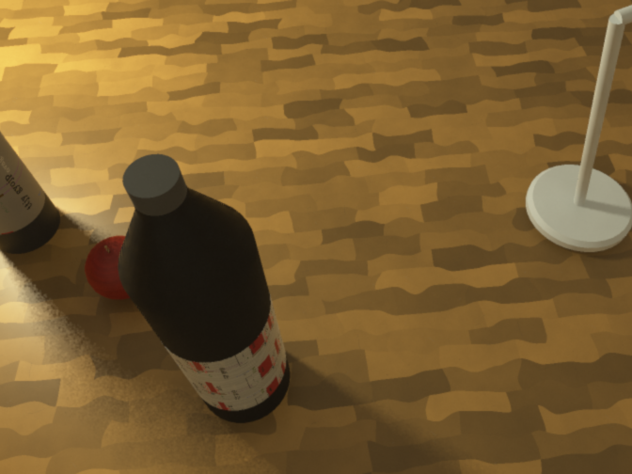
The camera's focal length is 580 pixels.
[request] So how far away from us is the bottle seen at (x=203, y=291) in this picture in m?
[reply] 0.346 m, roughly.
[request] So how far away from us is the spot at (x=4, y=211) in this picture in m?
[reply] 0.606 m, roughly.
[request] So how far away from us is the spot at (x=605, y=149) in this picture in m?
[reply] 0.701 m, roughly.
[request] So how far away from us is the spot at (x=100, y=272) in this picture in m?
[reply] 0.579 m, roughly.
